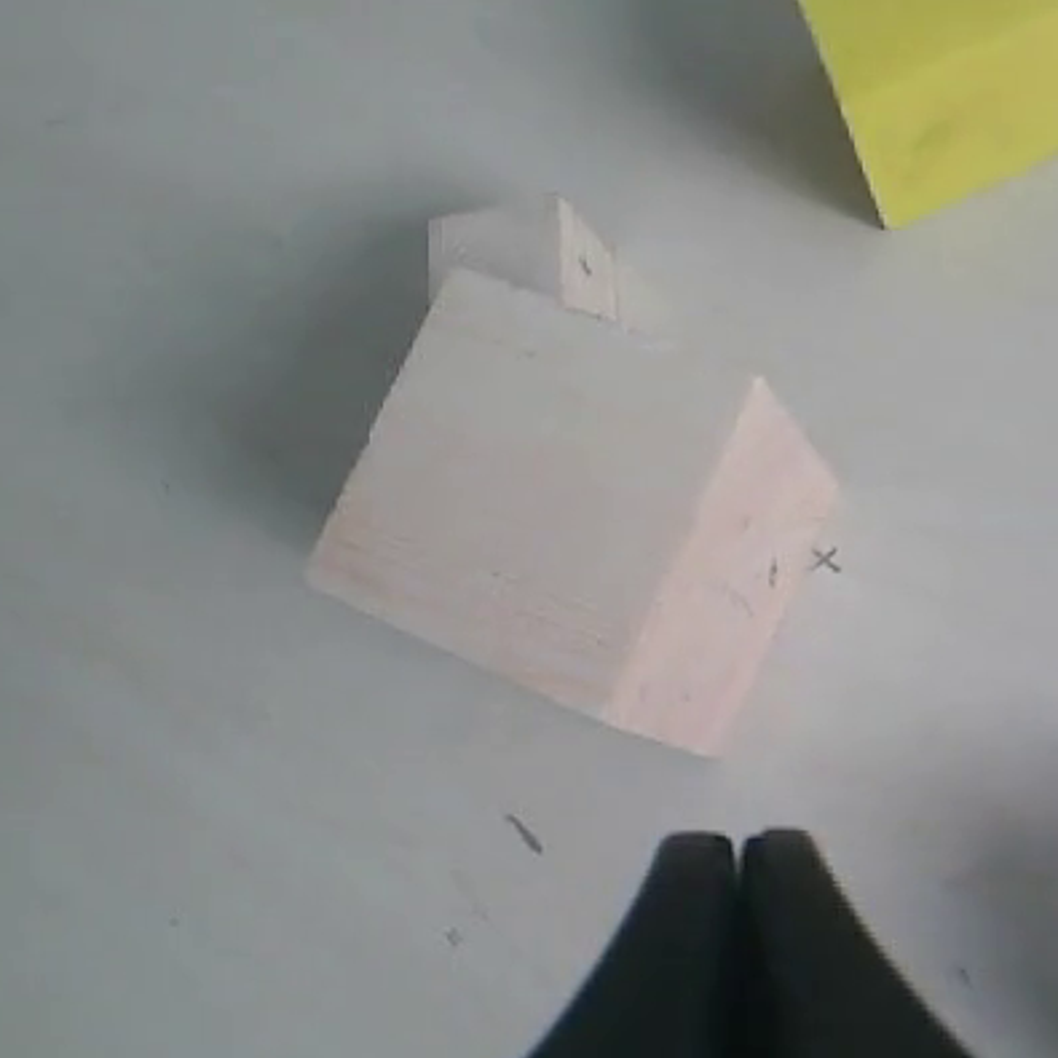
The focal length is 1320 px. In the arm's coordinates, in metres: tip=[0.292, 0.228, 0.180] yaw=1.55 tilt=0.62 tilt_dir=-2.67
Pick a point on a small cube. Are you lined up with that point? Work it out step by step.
Small cube: pixel (585, 507)
Where the gripper would land if it went straight down: (989, 862)
Offset right in the image: about -0.073 m
Offset up in the image: about 0.072 m
Image right, in the arm's axes = (cos(yaw), sin(yaw)) = (cos(1.55), sin(1.55)) = (0.021, 1.000)
Image up, in the arm's axes = (-sin(yaw), cos(yaw)) = (-1.000, 0.021)
Move = offset right * image right + offset up * image up = -0.073 * (0.021, 1.000) + 0.072 * (-1.000, 0.021) = (-0.074, -0.071) m
New position = tip + move = (0.292, 0.228) + (-0.074, -0.071) = (0.218, 0.157) m
Distance to move = sqrt((-0.074)^2 + (-0.071)^2) = 0.103 m
Lined up (within 0.02 m)? 0.103 >= 0.02, so no
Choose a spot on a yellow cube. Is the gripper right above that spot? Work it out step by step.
Yellow cube: pixel (968, 73)
Where the gripper would land if it went straight down: (989, 862)
Offset right in the image: about 0.003 m
Offset up in the image: about 0.177 m
Image right, in the arm's axes = (cos(yaw), sin(yaw)) = (cos(1.55), sin(1.55)) = (0.021, 1.000)
Image up, in the arm's axes = (-sin(yaw), cos(yaw)) = (-1.000, 0.021)
Move = offset right * image right + offset up * image up = 0.003 * (0.021, 1.000) + 0.177 * (-1.000, 0.021) = (-0.177, 0.007) m
New position = tip + move = (0.292, 0.228) + (-0.177, 0.007) = (0.115, 0.235) m
Distance to move = sqrt((-0.177)^2 + 0.007^2) = 0.177 m
Lined up (within 0.02 m)? 0.177 >= 0.02, so no
